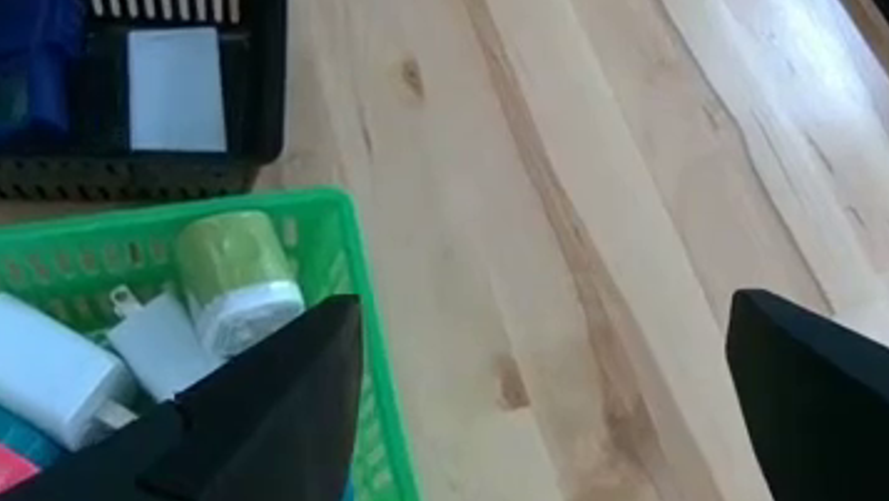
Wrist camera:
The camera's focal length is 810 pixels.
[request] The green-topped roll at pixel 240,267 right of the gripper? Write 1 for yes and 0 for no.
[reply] 0
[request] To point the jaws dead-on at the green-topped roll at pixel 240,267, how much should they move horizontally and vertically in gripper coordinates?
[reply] left by 8.4 centimetres, down by 4.7 centimetres
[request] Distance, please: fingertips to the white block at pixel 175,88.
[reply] 25.5 centimetres
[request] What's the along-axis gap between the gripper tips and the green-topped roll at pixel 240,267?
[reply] 12.1 centimetres
